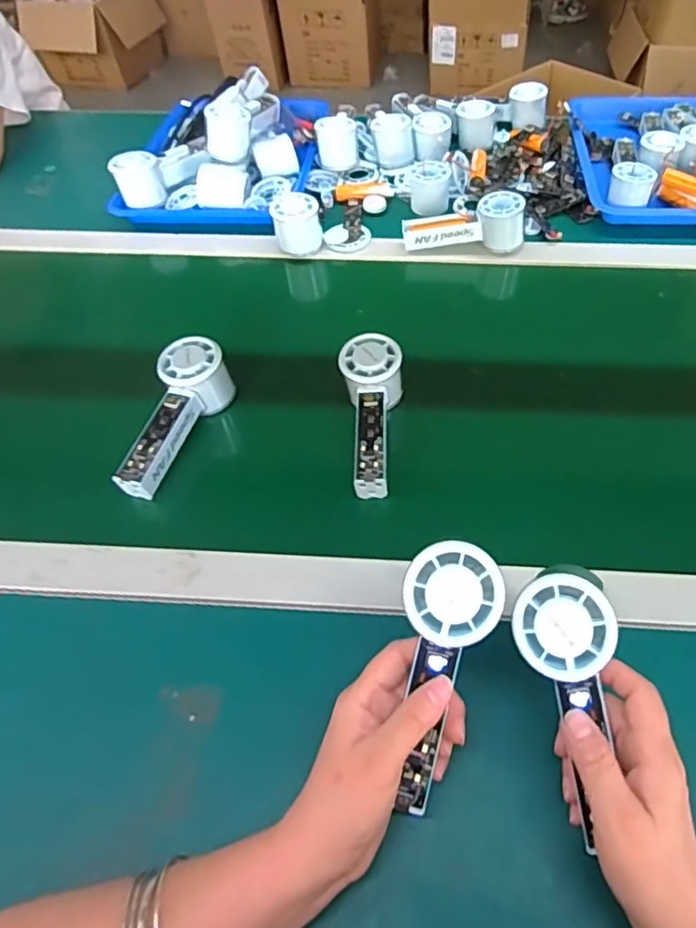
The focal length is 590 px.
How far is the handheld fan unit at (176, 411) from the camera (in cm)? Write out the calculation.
Endpoints: (221, 349), (112, 481)
True size ≈ 16.0 cm
Size in the image = √((221 − 112)² + (481 − 349)²) = 171 px
Depth = focal length × true size / size in the image = 590 × 16.0 / 171 = 55.2 cm
